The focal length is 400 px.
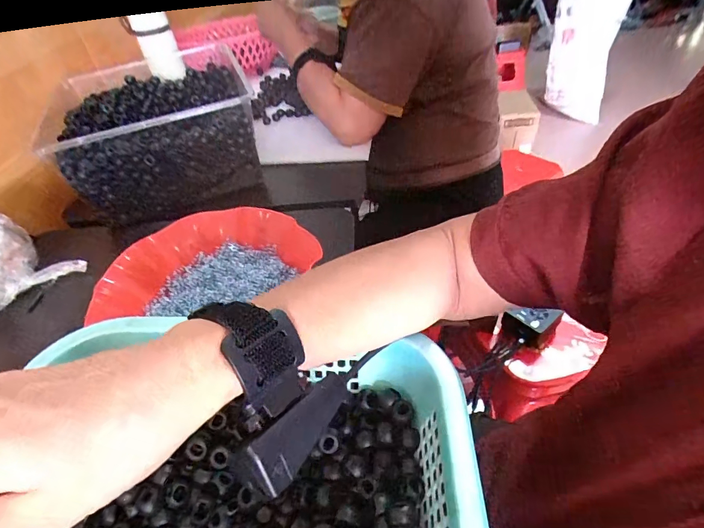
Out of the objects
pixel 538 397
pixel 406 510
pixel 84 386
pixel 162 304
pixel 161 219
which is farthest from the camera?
pixel 538 397

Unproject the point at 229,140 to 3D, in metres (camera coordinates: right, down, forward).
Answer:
(-0.176, -0.178, 0.579)

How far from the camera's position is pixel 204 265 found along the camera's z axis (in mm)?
473

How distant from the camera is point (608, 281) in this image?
240 millimetres

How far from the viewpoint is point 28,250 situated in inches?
21.06

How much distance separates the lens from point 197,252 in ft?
1.62

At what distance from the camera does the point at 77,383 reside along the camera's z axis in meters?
0.16

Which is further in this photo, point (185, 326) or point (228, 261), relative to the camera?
point (228, 261)

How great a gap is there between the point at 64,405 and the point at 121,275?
0.32 m

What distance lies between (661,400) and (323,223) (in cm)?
45.2

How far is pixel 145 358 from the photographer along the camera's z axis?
177 millimetres

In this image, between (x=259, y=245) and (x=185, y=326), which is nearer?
(x=185, y=326)

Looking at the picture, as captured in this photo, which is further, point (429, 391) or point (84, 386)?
point (429, 391)

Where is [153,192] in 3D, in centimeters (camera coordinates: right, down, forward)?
(-29.0, -10.4, 58.7)

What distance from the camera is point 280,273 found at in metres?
0.44

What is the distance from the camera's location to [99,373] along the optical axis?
0.17 metres

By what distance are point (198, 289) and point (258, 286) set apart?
0.08 meters

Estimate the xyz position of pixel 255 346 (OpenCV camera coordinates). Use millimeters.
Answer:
(-45, 39, 188)

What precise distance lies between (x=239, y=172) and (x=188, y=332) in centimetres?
46.7

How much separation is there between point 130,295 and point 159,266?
4.7 centimetres

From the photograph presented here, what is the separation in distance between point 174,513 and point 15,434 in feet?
0.59

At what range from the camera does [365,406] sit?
0.31 m

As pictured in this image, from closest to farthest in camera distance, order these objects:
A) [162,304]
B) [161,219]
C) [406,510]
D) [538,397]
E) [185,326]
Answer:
[185,326], [406,510], [162,304], [161,219], [538,397]
